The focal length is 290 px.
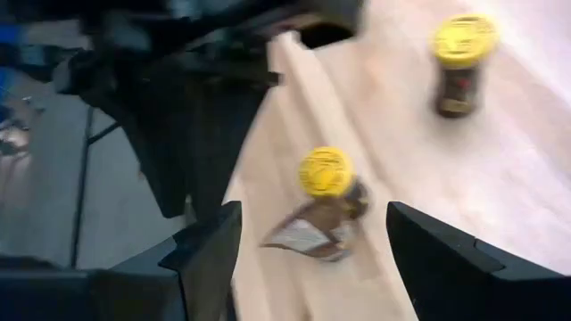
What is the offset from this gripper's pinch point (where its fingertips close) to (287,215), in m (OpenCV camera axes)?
(-0.009, 0.051, 0.264)

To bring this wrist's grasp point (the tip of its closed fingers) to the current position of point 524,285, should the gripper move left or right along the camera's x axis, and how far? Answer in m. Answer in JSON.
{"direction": "right", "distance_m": 0.031}

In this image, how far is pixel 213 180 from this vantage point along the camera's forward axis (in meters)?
0.141

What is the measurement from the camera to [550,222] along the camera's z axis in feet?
0.841

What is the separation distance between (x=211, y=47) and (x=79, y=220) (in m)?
2.407

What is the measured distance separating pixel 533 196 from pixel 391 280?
156 millimetres

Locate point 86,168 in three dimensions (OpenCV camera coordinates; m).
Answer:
(-1.544, 0.058, 2.207)

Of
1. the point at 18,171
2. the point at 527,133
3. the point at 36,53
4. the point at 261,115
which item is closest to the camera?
the point at 527,133

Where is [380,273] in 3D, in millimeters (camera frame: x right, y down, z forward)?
(98, 117, 301)

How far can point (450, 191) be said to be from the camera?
11.84 inches

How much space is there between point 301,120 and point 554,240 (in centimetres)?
30.2

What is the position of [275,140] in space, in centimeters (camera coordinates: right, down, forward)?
(-1.7, -3.1, 42.8)

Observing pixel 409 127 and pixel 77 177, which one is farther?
pixel 77 177

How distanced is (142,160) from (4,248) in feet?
10.278

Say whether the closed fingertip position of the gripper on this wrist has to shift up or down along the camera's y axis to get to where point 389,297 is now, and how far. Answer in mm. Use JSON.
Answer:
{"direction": "down", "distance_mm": 119}

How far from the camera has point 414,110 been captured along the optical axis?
0.352 m

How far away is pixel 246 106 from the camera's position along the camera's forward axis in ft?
0.475

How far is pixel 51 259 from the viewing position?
1970mm

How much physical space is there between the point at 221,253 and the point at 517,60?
0.392m

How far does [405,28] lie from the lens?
401mm

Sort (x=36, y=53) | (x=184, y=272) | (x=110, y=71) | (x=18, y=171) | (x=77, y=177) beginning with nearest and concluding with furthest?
1. (x=184, y=272)
2. (x=110, y=71)
3. (x=36, y=53)
4. (x=77, y=177)
5. (x=18, y=171)

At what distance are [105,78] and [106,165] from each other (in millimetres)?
2312

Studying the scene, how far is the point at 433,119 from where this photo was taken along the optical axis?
0.337 meters

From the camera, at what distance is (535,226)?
0.260m

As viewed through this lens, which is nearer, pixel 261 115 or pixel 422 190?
pixel 422 190

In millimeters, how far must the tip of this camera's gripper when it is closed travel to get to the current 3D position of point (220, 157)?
57

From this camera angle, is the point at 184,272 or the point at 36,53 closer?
the point at 184,272
